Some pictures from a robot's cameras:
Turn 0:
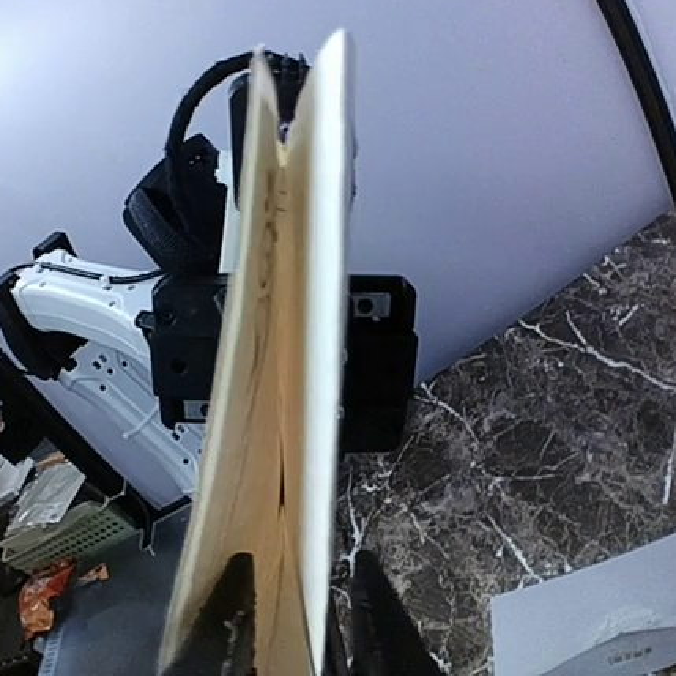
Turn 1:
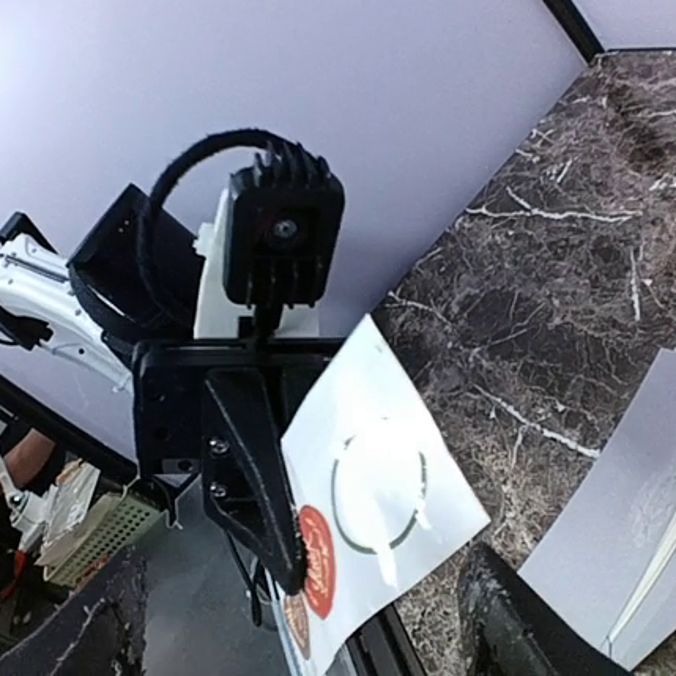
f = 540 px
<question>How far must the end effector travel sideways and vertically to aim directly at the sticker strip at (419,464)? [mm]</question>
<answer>right 25 mm, then up 7 mm</answer>
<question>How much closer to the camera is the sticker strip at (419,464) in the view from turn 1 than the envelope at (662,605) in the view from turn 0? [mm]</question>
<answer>189 mm</answer>
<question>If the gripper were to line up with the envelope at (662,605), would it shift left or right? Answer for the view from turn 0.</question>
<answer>right</answer>
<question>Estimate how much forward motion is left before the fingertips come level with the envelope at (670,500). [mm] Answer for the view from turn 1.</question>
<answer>140 mm</answer>
